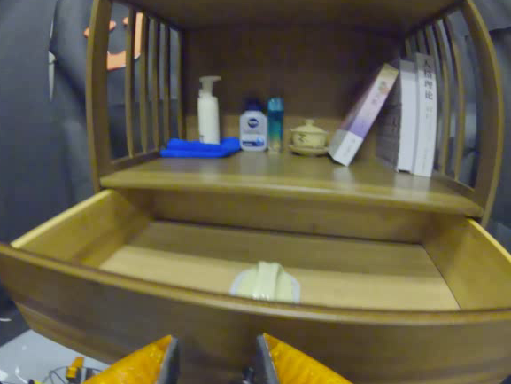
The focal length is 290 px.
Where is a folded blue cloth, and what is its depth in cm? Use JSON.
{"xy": [200, 147], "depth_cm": 53.4}
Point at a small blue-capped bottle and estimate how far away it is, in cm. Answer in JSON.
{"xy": [252, 127], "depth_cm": 59.3}
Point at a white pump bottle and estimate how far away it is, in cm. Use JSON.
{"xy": [208, 110], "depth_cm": 56.0}
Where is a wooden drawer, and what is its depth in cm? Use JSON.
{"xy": [270, 324], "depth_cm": 13.6}
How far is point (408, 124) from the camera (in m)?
0.388
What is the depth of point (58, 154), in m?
1.033
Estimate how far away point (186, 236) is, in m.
0.458
